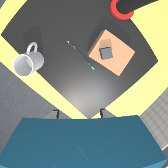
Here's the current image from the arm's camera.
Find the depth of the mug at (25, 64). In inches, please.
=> 15.1 in
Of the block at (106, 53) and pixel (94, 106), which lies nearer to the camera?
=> the block at (106, 53)
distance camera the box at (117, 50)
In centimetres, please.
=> 33.4 cm
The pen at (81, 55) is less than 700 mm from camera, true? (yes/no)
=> yes
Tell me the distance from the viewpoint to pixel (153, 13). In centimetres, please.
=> 34.7 cm
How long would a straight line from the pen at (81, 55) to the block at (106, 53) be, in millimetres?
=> 115 mm
